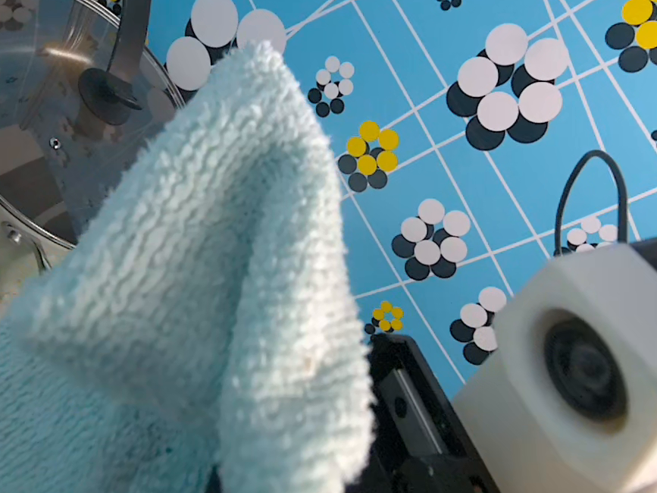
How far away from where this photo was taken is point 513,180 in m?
0.698

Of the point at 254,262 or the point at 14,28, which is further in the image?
the point at 14,28

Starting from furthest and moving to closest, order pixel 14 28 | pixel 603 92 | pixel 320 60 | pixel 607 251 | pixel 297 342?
1. pixel 320 60
2. pixel 603 92
3. pixel 14 28
4. pixel 607 251
5. pixel 297 342

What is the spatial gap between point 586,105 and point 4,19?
655mm

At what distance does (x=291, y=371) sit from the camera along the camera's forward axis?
0.251ft

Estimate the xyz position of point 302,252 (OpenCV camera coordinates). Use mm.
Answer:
(-4, 0, 78)

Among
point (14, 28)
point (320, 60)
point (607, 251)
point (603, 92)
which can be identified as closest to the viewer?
point (607, 251)

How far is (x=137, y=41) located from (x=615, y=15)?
0.534 metres

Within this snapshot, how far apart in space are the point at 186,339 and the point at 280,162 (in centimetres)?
3.0

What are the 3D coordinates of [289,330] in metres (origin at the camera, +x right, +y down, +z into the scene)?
(-0.006, 0.011, 0.076)

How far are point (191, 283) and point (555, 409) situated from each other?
89mm

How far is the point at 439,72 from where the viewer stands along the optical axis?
2.203 ft

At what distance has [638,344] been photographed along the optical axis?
108 millimetres

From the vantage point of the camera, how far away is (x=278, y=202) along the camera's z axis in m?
0.079

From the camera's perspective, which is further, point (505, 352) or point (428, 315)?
point (428, 315)

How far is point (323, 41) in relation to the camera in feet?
2.266

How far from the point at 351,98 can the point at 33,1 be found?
422mm

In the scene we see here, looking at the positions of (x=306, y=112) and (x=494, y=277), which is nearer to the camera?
(x=306, y=112)

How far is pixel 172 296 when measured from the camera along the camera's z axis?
7.7 centimetres

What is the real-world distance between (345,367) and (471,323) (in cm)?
73.4

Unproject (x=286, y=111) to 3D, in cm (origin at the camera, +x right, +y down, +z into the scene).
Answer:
(-0.7, -2.2, 8.3)

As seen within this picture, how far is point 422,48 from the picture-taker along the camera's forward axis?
0.666m

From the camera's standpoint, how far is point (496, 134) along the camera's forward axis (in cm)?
68.2
